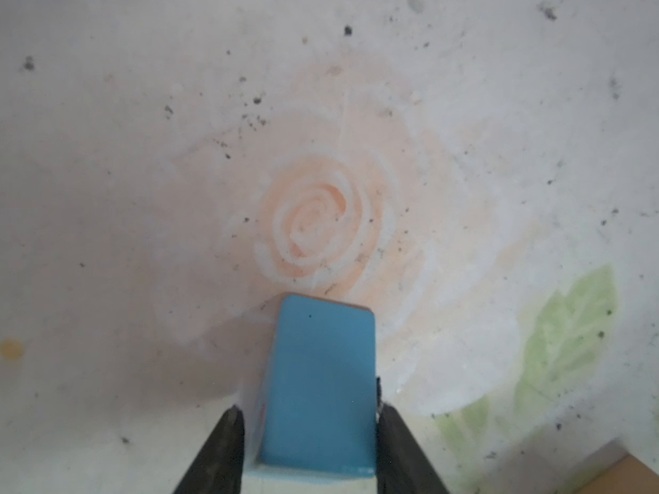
In the tool frame, the blue block is offset from the fingertips by 0.003 m to the right, 0.013 m up and 0.000 m forward.
